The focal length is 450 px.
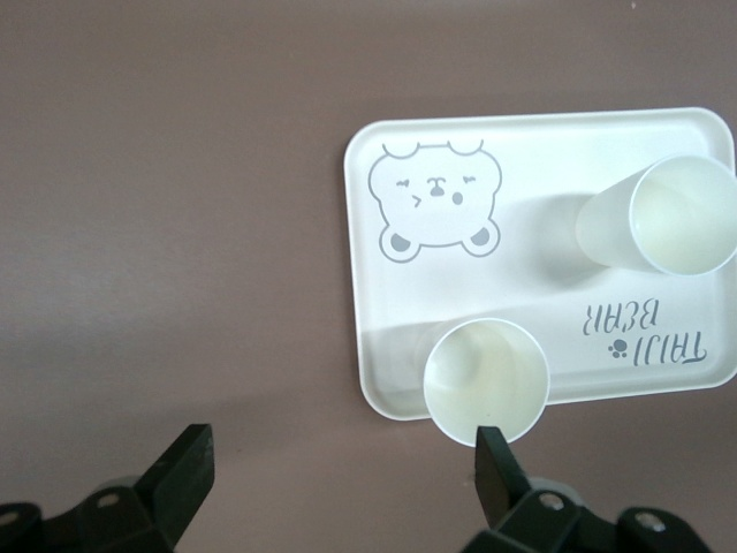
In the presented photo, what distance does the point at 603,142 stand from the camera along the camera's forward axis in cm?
35.1

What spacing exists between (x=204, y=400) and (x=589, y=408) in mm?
299

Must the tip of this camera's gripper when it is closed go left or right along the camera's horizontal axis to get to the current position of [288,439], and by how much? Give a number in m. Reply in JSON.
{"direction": "left", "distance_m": 0.053}

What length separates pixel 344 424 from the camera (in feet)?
1.109

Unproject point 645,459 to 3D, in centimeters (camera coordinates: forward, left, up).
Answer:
(35.7, -22.1, -14.4)

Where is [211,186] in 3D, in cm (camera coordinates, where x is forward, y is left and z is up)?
(32.9, 11.9, 7.1)

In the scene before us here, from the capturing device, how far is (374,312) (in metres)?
0.336

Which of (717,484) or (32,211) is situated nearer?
(32,211)

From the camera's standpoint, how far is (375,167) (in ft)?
1.101

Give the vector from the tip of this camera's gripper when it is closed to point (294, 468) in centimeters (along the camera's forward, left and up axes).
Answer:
(17.1, 4.8, -7.9)

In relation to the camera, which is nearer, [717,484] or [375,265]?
[375,265]

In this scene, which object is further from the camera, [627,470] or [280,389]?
[627,470]

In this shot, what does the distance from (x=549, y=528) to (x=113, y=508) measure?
0.098 m

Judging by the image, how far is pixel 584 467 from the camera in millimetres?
353

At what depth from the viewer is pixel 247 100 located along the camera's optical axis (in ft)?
1.085

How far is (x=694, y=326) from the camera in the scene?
0.359m

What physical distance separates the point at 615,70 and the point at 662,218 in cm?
12.7

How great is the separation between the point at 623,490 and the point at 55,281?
0.465 metres

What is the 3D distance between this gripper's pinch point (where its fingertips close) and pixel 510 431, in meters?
0.145

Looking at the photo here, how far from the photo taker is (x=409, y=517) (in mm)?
342

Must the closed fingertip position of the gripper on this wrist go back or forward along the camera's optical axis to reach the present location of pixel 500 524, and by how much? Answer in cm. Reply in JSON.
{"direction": "back", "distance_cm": 7.2}

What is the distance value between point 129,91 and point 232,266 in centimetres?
14.8

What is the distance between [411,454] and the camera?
342mm

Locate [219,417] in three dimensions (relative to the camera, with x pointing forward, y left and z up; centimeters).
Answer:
(33.1, 11.4, -10.1)

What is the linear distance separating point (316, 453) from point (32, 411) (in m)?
0.207
